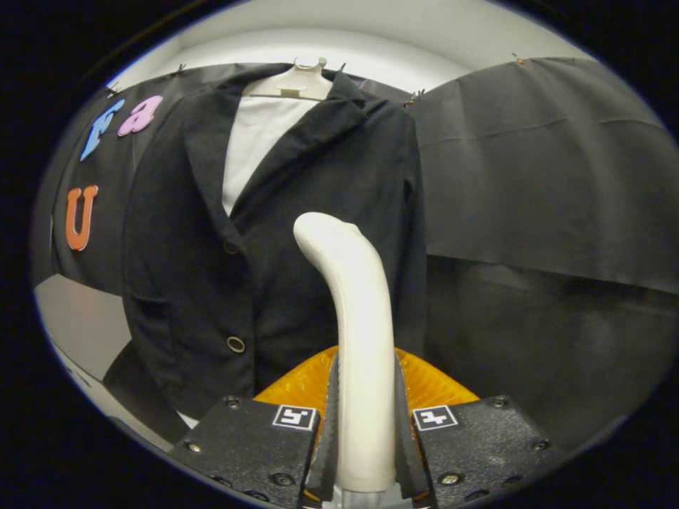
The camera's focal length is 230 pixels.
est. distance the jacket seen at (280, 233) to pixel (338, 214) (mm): 65
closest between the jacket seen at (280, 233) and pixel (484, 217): jacket seen at (280, 233)
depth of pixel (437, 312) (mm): 530
